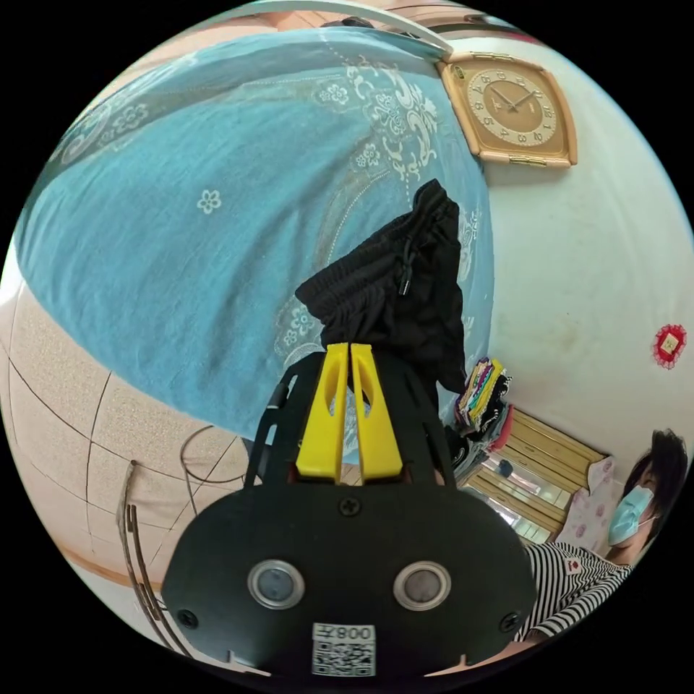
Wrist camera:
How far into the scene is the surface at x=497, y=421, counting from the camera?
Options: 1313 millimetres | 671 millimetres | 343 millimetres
1313 millimetres
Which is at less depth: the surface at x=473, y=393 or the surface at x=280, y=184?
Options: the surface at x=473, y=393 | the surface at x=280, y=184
the surface at x=280, y=184
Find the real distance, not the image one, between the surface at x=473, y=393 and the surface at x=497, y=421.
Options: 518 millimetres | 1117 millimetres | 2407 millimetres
518 millimetres
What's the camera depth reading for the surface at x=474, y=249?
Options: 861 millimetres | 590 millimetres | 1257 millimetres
590 millimetres
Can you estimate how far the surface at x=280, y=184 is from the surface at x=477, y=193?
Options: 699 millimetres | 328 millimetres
699 millimetres
